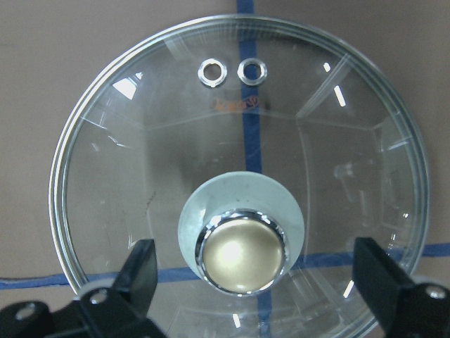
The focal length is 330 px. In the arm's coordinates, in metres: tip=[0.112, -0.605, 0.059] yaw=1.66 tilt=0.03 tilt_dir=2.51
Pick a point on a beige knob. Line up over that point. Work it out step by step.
Beige knob: at (242, 250)
Going straight down, the gripper lands at: (254, 247)
Offset right in the picture ≈ -0.007 m
Offset up in the picture ≈ 0.005 m
Picture right, in the arm's axes = (cos(yaw), sin(yaw)) = (cos(1.66), sin(1.66)) = (-0.089, 0.996)
Picture up, in the arm's axes = (-sin(yaw), cos(yaw)) = (-0.996, -0.089)
Move = offset right * picture right + offset up * picture up = -0.007 * (-0.089, 0.996) + 0.005 * (-0.996, -0.089) = (-0.004, -0.007) m
New position = tip + move = (0.112, -0.605) + (-0.004, -0.007) = (0.108, -0.612) m
Distance to move = sqrt((-0.004)^2 + (-0.007)^2) = 0.008 m
Lined up before moving (within 0.02 m)? 0.008 < 0.02, so yes
